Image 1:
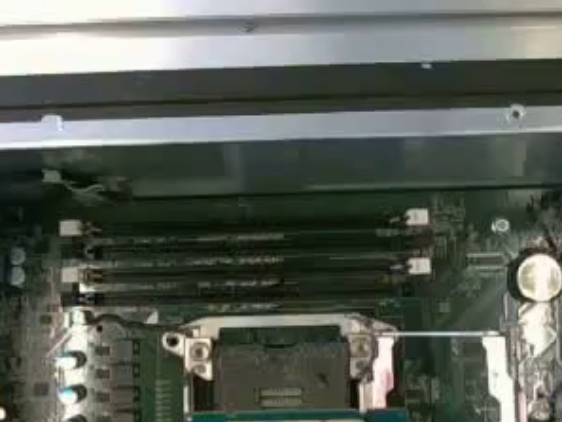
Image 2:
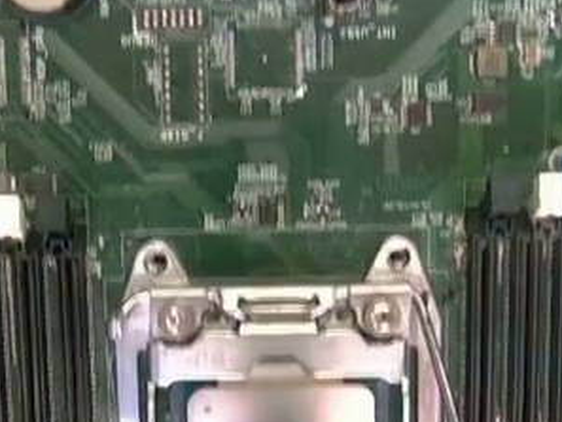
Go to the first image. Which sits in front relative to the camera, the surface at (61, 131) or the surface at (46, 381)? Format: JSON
{"value": "surface at (61, 131)"}
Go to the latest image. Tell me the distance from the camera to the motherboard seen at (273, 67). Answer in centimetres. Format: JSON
{"value_cm": 17.2}
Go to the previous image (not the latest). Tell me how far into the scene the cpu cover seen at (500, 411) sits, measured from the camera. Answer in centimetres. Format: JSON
{"value_cm": 32.6}
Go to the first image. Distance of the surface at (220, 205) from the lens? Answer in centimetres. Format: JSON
{"value_cm": 33.3}
